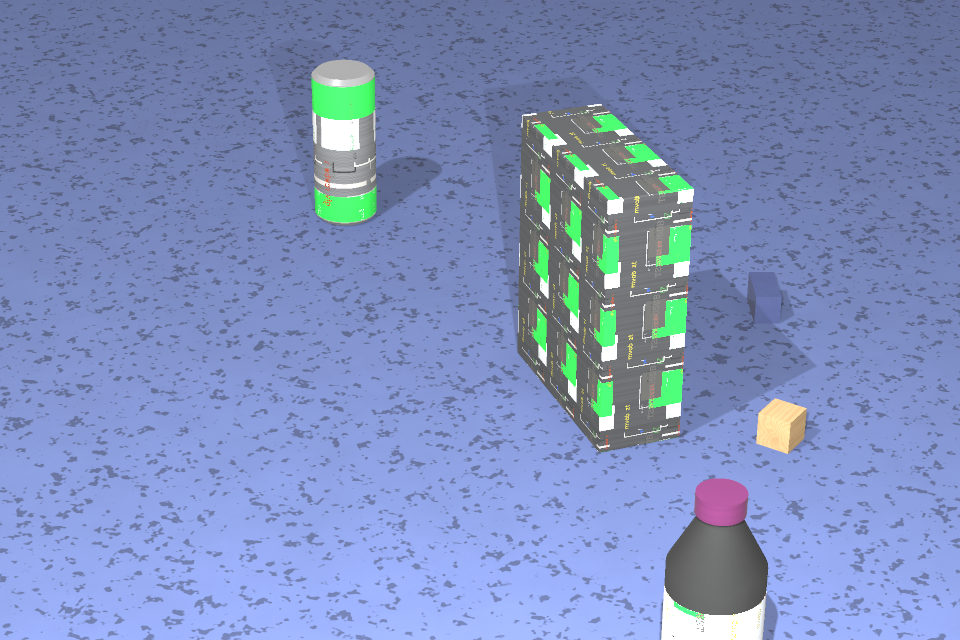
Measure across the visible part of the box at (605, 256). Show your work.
True size ≈ 24.8 cm
Opposite edges: (601, 451), (608, 111)
Size in the image = √((608 − 601)² + (451 − 111)²) = 340 px
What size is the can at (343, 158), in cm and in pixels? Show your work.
True size ≈ 14.1 cm
Opposite edges: (342, 60), (345, 225)
Size in the image = √((345 − 342)² + (225 − 60)²) = 165 px
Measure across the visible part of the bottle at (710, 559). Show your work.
True size ≈ 5.8 cm
Opposite edges: (666, 557), (767, 563)
Size in the image = √((767 − 666)² + (563 − 557)²) = 101 px
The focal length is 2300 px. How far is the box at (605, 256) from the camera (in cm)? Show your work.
Distance = focal length × true size ÷ size in the image = 2300 × 24.8 ÷ 340 = 167.8 cm
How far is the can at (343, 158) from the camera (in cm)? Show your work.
Distance = focal length × true size ÷ size in the image = 2300 × 14.1 ÷ 165 = 196.5 cm
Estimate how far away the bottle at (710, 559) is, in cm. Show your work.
Distance = focal length × true size ÷ size in the image = 2300 × 5.8 ÷ 101 = 132.1 cm
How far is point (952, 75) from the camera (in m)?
2.286
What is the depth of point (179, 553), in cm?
152.9
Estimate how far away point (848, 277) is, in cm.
189.4
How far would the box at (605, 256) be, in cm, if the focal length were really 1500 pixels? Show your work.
Distance = focal length × true size ÷ size in the image = 1500 × 24.8 ÷ 340 = 109.4 cm
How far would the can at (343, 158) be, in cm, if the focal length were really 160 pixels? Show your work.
Distance = focal length × true size ÷ size in the image = 160 × 14.1 ÷ 165 = 13.7 cm
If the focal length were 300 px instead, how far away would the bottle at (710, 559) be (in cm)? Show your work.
Distance = focal length × true size ÷ size in the image = 300 × 5.8 ÷ 101 = 17.2 cm
